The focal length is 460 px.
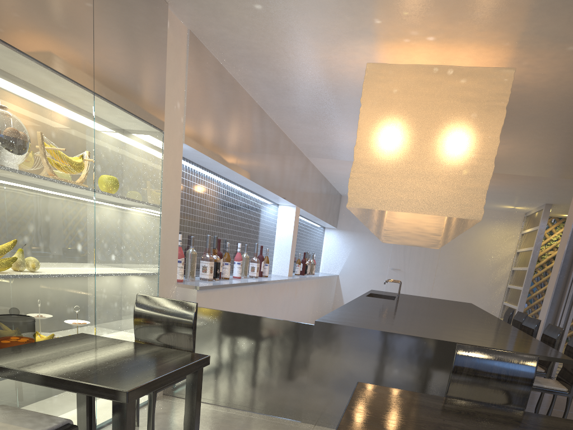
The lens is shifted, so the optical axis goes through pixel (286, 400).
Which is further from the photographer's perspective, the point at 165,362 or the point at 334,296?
the point at 334,296

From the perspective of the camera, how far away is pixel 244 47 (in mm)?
1579

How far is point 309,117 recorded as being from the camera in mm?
2275

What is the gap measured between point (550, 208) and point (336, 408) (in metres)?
3.42

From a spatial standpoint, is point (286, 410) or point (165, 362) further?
point (286, 410)

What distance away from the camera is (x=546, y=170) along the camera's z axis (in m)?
2.74

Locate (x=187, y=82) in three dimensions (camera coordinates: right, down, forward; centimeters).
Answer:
(-33, -106, 154)

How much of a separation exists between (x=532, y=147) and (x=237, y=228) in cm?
156

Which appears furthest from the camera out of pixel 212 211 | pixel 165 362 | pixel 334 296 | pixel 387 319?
pixel 334 296

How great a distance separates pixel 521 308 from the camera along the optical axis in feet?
13.5

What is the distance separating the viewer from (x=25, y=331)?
1.06m

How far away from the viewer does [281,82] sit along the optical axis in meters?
1.85

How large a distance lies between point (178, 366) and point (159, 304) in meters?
0.42

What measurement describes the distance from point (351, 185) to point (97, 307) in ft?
2.97

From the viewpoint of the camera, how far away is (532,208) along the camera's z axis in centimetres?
415

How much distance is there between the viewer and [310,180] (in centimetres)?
343

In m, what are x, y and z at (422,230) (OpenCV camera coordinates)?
(1.06, -1.32, 3.60)

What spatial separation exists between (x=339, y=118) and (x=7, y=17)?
170 centimetres

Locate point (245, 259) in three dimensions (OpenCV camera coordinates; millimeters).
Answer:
(-221, -767, 2511)

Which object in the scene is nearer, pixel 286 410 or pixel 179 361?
pixel 179 361

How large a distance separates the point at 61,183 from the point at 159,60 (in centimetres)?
58

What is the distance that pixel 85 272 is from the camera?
1218mm

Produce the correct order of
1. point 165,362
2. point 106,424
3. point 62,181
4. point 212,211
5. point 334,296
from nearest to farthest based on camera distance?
point 165,362
point 62,181
point 106,424
point 212,211
point 334,296
